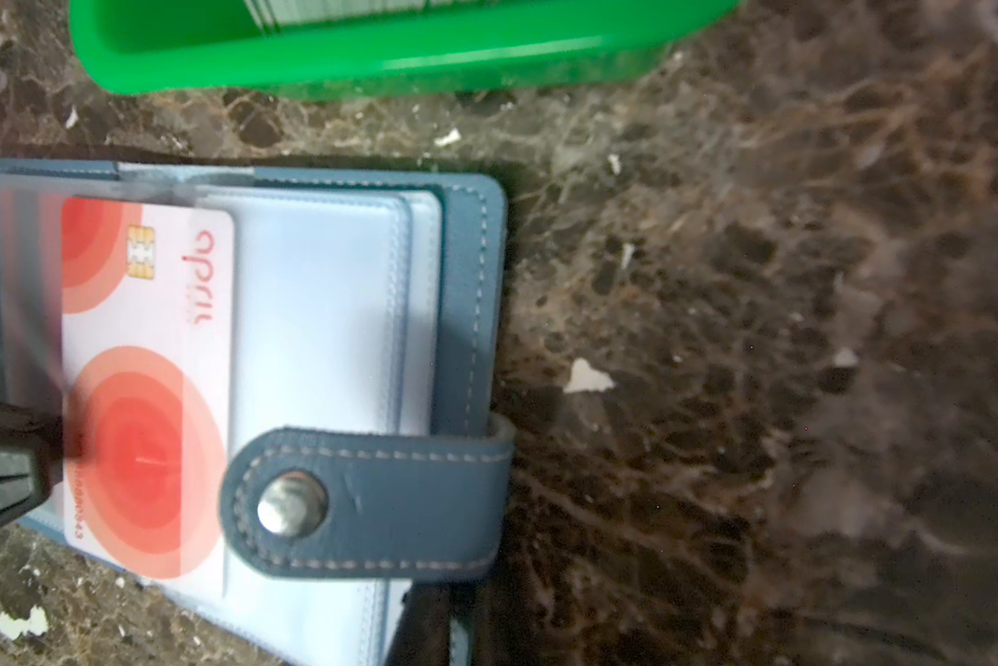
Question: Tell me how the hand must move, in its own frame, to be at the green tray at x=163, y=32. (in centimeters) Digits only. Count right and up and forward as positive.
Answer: -4.8, +8.8, +2.4

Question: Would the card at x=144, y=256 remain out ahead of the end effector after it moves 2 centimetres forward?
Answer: Yes.

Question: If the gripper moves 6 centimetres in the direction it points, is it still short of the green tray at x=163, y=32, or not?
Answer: No.

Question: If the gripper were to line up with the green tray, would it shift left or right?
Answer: left

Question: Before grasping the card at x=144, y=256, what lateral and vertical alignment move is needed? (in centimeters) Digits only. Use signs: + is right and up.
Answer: -7.0, +4.7

